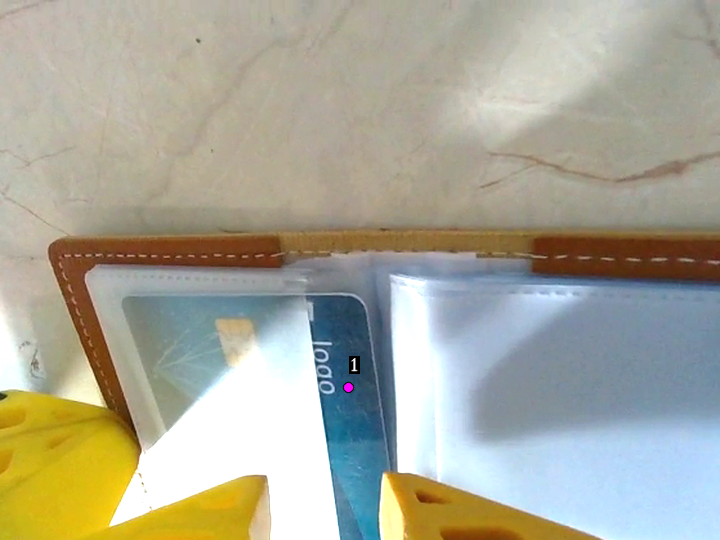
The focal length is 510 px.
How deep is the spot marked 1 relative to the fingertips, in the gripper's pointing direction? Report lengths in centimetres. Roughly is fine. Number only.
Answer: 1
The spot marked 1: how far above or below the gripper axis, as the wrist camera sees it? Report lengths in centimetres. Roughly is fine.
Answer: up by 2
